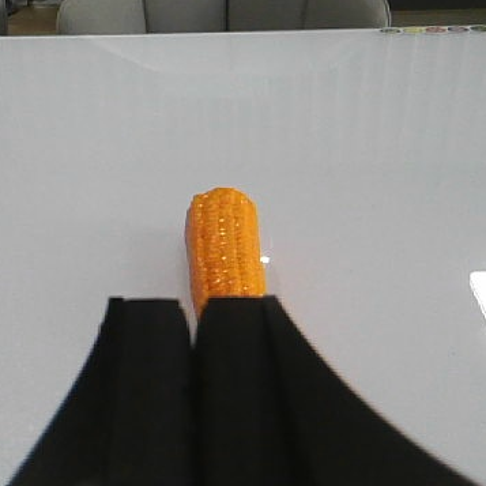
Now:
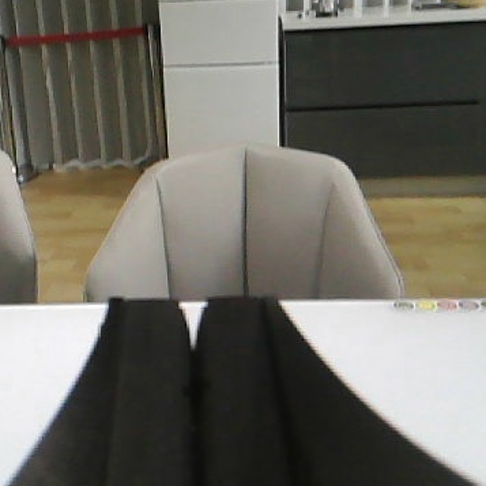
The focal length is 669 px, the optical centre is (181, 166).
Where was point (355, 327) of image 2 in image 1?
[339, 45]
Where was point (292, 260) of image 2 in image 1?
[276, 5]
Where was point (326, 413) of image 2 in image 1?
on the gripper
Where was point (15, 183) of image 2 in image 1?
out of view
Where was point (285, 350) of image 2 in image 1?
on the gripper
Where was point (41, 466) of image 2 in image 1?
on the gripper
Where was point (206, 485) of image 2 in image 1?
on the gripper
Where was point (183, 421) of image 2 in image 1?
on the gripper
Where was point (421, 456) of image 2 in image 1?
on the gripper
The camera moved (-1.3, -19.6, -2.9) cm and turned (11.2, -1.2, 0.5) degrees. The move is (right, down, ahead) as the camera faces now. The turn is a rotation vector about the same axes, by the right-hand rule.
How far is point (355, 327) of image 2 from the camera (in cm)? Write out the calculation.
In image 1: (339, 45)
Lens distortion: small
Corrected for the turn = (339, 45) rotated by (-11.2, 1.2, -0.5) degrees = (351, 175)
Disparity in y = 175 − 327 = -152 px
Pixels from centre = 175 − 166 = 9 px
Depth = (focal length × move down − pixels from centre × move ahead) ÷ disparity = (669 × (-19.6) − 9 × (-2.9)) ÷ (-152) = (-13112.4 − (-26.1)) ÷ (-152) = -13086.3 ÷ (-152) = 86.1 cm
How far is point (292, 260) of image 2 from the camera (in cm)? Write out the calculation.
In image 1: (276, 5)
Lens distortion: small
Corrected for the turn = (276, 5) rotated by (-11.2, 1.2, -0.5) degrees = (287, 138)
Disparity in y = 138 − 260 = -122 px
Pixels from centre = 138 − 166 = -28 px
Depth = (focal length × move down − pixels from centre × move ahead) ÷ disparity = (669 × (-19.6) − (-28) × (-2.9)) ÷ (-122) = (-13112.4 − 81.2) ÷ (-122) = -13193.6 ÷ (-122) = 108.1 cm
